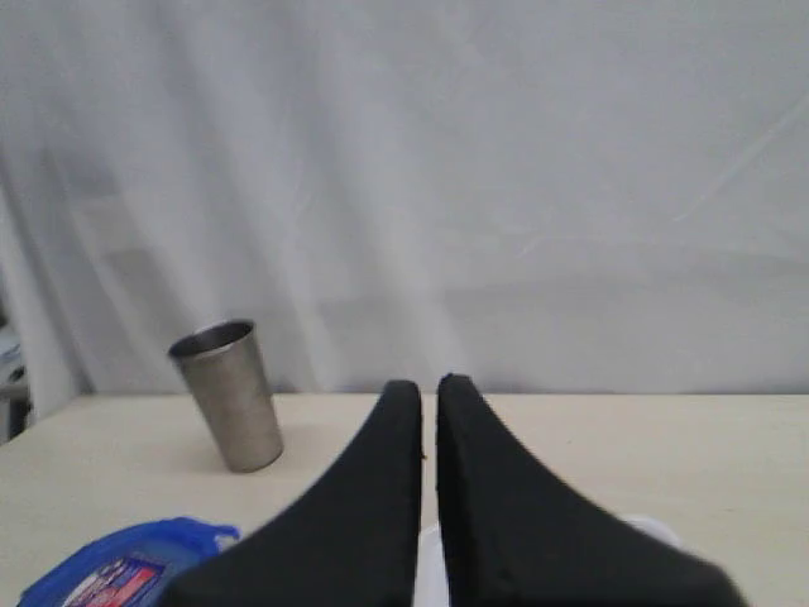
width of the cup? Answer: Approximately 0.073 m.
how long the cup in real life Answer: Approximately 0.163 m.
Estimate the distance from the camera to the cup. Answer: It's 0.637 m away.
